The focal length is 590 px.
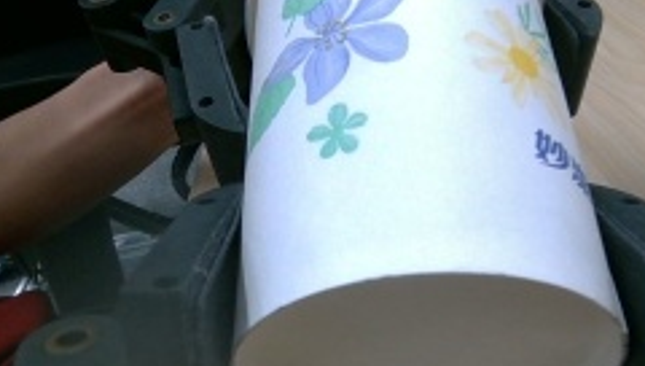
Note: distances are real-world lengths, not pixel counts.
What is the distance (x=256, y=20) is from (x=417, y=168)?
4.8 cm

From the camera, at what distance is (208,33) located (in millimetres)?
122

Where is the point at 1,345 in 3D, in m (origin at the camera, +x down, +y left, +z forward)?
(0.073, 0.144, 0.271)

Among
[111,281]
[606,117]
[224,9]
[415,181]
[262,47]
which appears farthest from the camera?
[111,281]

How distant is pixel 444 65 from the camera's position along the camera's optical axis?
68 mm

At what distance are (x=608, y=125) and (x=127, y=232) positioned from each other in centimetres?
112.8

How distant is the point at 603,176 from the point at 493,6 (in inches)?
7.29

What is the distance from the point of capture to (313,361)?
0.067 m

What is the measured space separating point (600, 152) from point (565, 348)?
0.210 m

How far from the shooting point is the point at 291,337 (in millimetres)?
63

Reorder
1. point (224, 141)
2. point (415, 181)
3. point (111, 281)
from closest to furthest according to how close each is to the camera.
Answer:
1. point (415, 181)
2. point (224, 141)
3. point (111, 281)

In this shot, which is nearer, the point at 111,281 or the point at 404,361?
the point at 404,361

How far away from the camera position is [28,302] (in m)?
0.319

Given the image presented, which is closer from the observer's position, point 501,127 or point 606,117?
point 501,127

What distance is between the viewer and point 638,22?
346 mm

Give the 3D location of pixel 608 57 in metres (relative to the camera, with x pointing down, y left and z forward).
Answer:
(-0.070, -0.160, 0.317)

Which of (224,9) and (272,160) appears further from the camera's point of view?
(224,9)

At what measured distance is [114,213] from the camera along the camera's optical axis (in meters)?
1.225

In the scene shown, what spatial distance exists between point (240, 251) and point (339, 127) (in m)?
0.023

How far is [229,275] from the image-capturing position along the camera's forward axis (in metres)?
0.073

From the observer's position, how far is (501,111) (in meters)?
0.066

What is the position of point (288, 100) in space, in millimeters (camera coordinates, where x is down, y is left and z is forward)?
(-10, 4, 73)
